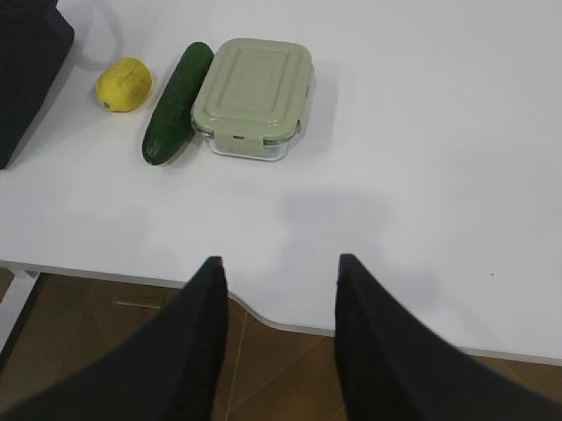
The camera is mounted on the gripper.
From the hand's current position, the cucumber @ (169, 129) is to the left.
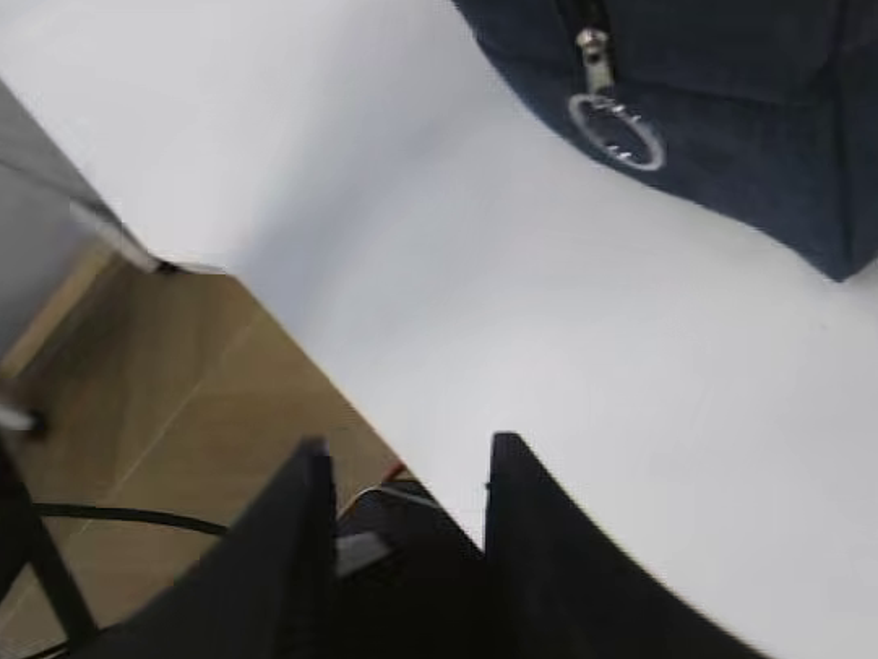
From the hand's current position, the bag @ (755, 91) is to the right.
